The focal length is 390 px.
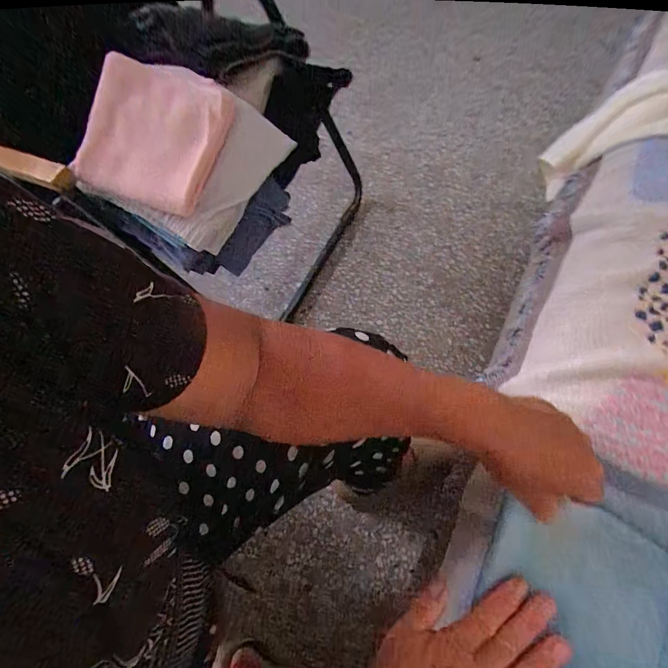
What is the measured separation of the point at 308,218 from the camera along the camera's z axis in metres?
1.024

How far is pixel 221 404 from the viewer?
12.22 inches

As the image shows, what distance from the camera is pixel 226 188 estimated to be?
0.514 metres

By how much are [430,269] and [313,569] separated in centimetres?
68.5

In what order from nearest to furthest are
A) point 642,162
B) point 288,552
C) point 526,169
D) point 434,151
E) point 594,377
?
point 594,377, point 642,162, point 288,552, point 526,169, point 434,151

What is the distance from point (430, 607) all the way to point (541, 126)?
112.1 cm

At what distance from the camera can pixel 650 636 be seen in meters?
0.282

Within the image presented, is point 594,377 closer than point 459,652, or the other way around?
point 459,652

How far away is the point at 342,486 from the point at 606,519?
0.501 meters

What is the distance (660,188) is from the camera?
1.419ft

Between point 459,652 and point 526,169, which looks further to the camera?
point 526,169

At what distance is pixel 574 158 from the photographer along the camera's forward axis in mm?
587

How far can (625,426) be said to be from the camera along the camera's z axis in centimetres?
34.7

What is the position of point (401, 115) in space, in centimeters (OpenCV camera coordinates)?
(19.7, -63.8, 112.2)

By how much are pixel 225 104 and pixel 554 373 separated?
1.625ft

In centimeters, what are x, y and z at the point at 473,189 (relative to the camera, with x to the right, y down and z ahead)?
(37.7, -39.0, 104.1)

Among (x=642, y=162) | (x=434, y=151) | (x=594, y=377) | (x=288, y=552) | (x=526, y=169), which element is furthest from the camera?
(x=434, y=151)

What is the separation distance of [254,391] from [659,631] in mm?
346

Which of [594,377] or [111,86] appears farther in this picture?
[111,86]

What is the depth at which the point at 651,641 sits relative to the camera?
0.281 m

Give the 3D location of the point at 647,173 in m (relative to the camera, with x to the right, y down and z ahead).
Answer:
(0.363, -0.186, 0.446)

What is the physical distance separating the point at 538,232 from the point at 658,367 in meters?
0.240

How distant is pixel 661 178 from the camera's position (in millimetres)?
437
